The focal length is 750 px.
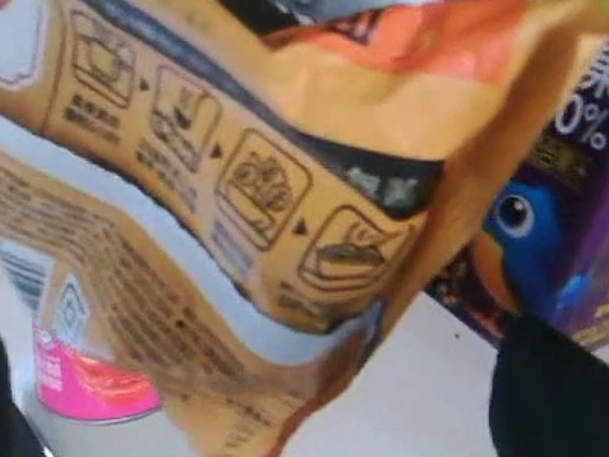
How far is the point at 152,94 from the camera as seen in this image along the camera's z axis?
12.5 centimetres

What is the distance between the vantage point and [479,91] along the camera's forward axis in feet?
0.319

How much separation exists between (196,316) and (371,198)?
0.050 m

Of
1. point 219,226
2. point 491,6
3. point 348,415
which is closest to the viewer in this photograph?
point 491,6

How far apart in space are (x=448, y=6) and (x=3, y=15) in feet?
0.272

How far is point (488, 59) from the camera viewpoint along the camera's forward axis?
9.6 centimetres

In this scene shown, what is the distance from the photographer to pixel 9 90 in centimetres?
14.3

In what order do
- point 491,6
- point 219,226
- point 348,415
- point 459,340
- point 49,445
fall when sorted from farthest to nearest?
point 49,445 → point 348,415 → point 459,340 → point 219,226 → point 491,6

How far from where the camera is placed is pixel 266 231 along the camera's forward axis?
12.3 cm

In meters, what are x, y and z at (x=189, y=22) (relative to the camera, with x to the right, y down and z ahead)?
(-0.018, -0.032, 0.112)

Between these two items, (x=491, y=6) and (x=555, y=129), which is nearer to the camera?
(x=491, y=6)

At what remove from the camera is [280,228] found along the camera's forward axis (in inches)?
4.75

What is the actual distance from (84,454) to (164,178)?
0.412 m

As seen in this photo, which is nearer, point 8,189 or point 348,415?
point 8,189

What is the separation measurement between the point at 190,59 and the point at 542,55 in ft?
0.169

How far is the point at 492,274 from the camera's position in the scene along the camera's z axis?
159 millimetres

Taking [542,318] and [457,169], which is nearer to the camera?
[457,169]

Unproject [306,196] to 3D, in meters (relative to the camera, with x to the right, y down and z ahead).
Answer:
(0.000, -0.005, 0.115)

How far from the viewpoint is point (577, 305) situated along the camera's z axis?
15.0 centimetres

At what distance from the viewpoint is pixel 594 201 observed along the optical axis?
0.140m

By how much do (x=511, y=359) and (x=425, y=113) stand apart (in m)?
0.036

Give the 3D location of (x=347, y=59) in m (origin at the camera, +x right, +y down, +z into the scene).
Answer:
(0.006, -0.023, 0.101)

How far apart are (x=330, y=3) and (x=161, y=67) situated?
57 mm
